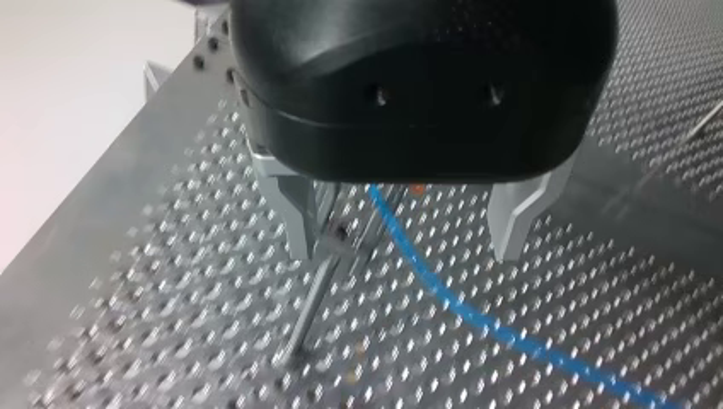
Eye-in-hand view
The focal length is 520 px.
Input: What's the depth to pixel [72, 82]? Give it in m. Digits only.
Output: 0.440
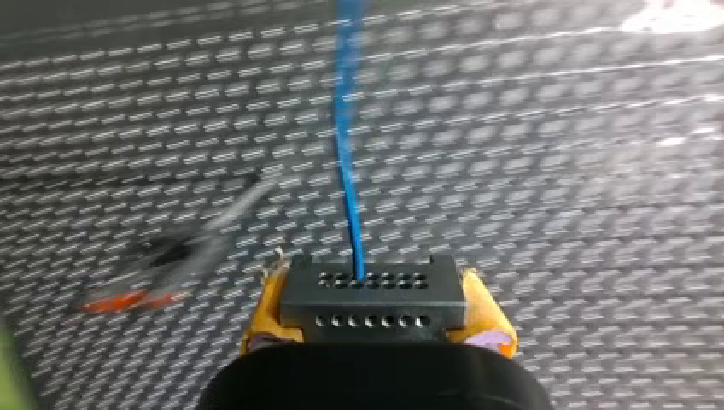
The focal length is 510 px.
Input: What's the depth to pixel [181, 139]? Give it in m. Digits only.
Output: 0.331
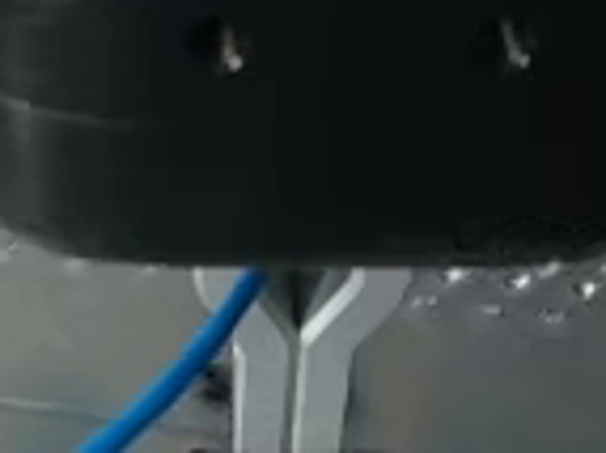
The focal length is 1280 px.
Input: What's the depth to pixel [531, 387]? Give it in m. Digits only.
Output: 0.359
